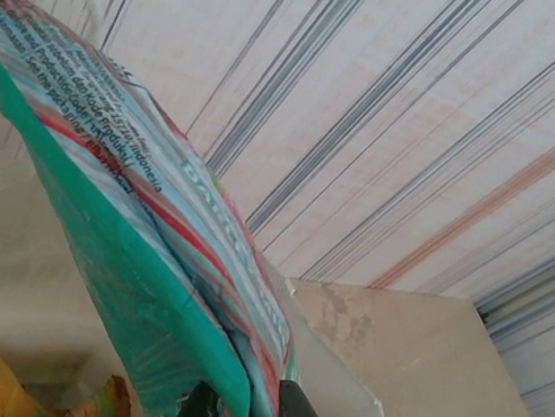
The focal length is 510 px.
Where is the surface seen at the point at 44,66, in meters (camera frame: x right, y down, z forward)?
(-0.041, -0.025, 0.088)

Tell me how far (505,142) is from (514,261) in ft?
1.049

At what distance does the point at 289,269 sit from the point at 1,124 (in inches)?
14.46

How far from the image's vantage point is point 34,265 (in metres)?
0.234

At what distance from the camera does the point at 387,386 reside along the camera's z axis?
0.620m

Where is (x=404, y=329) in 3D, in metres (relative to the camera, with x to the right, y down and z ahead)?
(0.173, 0.166, 0.710)

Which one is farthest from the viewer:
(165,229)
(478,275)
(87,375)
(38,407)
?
(478,275)

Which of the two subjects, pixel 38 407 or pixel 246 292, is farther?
pixel 38 407

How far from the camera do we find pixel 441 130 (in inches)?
18.88

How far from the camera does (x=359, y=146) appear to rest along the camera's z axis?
46.8 centimetres

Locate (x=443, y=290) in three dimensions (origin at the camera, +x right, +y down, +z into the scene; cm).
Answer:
(25.5, 12.6, 80.5)

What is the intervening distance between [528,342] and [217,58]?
74.9 centimetres

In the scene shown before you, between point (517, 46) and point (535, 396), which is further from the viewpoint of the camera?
point (535, 396)

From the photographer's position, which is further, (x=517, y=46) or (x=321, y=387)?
(x=517, y=46)

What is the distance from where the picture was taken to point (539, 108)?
0.491 meters

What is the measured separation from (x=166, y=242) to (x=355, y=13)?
0.306m

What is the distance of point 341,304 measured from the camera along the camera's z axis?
66.2 centimetres

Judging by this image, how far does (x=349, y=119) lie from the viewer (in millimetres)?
434

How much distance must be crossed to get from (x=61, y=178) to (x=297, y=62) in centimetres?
30.6

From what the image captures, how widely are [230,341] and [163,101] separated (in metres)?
0.305

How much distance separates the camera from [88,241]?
0.304ft

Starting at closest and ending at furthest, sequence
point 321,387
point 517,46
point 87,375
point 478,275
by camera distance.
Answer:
point 321,387 < point 87,375 < point 517,46 < point 478,275

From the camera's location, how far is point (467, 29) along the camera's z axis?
1.276 ft
